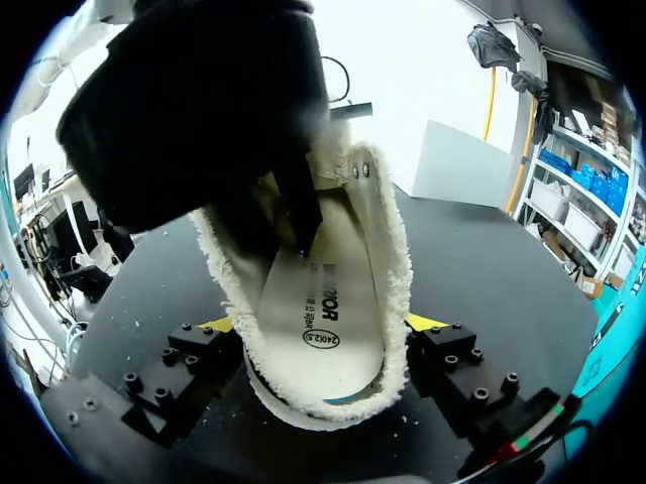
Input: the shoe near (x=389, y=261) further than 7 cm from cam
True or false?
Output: true
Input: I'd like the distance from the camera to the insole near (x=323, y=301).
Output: It's roughly 11.3 cm from the lens.
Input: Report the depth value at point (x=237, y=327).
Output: Roughly 8.0 cm from the viewpoint.
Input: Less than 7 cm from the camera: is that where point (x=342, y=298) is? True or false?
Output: false
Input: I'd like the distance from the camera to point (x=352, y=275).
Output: The depth is 12.8 cm.
